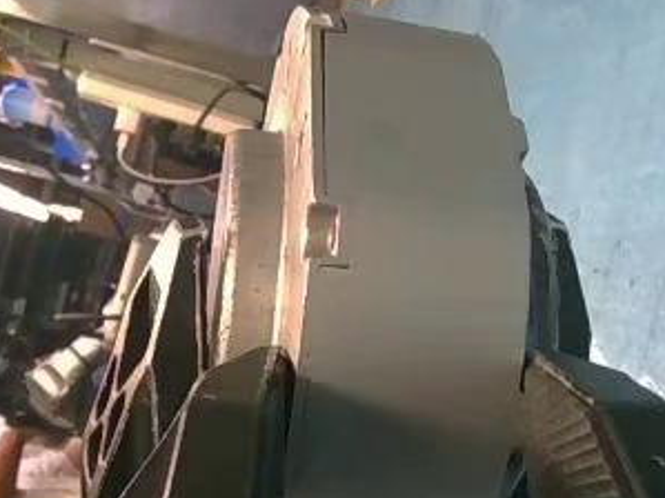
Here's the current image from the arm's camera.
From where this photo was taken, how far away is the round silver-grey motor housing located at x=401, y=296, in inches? It's 3.7 inches away.
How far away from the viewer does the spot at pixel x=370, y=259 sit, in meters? Approximately 0.093 meters.
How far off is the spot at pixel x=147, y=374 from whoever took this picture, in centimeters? 12.1 centimeters or so.
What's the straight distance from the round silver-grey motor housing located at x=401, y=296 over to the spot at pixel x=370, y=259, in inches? That's roughly 0.2 inches.
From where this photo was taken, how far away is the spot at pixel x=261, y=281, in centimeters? About 10.3 centimeters from the camera.
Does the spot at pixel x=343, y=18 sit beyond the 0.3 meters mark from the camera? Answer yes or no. no
